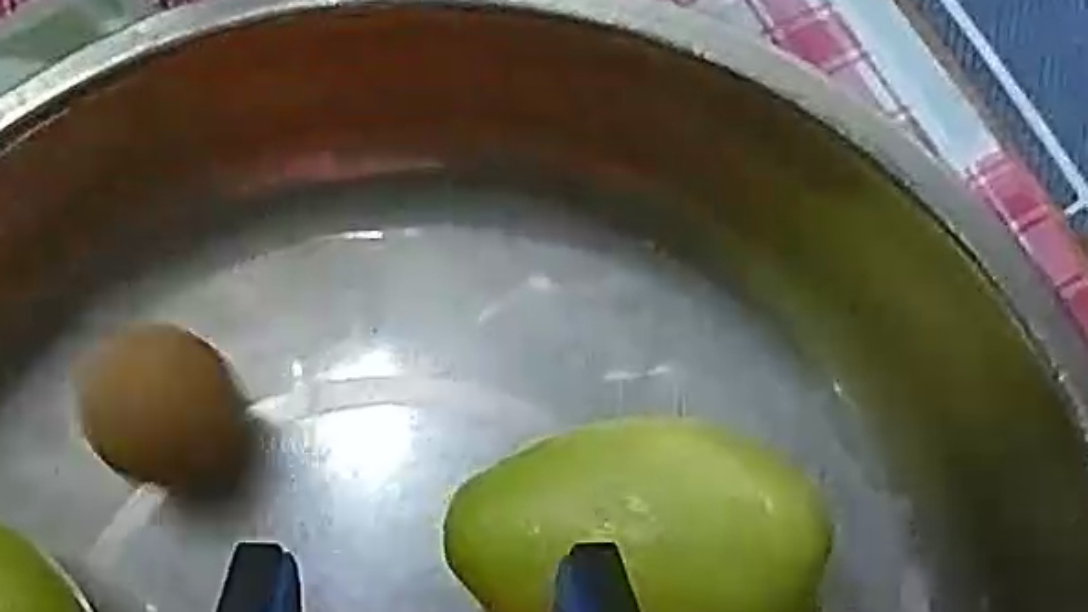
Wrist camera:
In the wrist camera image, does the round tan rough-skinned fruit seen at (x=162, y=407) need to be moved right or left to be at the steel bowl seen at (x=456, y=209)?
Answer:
right
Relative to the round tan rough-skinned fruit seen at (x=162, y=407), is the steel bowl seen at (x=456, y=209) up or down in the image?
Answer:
up
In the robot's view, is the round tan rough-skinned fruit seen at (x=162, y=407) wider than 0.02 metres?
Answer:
yes
